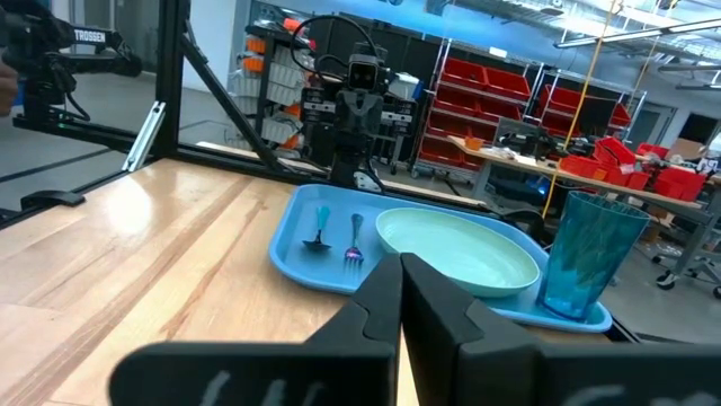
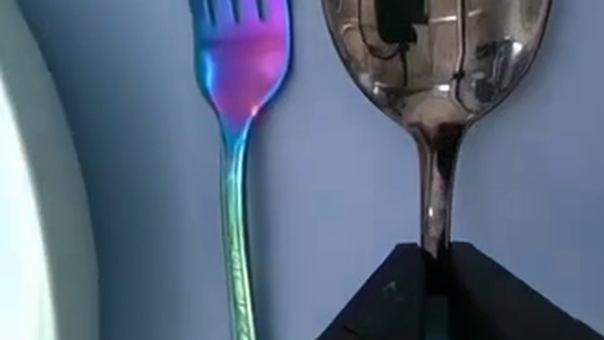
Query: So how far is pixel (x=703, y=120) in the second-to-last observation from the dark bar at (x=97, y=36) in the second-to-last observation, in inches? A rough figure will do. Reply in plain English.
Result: Roughly 245 inches.
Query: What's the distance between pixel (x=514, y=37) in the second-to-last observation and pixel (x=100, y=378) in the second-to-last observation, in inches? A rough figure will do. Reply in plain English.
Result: The distance is about 206 inches.
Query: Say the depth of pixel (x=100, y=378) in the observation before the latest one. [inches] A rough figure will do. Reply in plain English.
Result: About 10 inches from the camera.
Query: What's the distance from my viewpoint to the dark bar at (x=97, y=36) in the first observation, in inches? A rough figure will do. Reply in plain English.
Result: Around 29 inches.
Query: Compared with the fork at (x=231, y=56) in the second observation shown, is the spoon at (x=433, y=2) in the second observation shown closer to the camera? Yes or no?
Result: Yes
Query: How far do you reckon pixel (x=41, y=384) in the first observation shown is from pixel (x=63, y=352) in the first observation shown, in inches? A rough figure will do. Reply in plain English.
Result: Looks like 1 inch.
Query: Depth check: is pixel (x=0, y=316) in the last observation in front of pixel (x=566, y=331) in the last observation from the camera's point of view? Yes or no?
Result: No
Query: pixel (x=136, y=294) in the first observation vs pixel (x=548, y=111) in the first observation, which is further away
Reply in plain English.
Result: I think pixel (x=548, y=111) in the first observation.
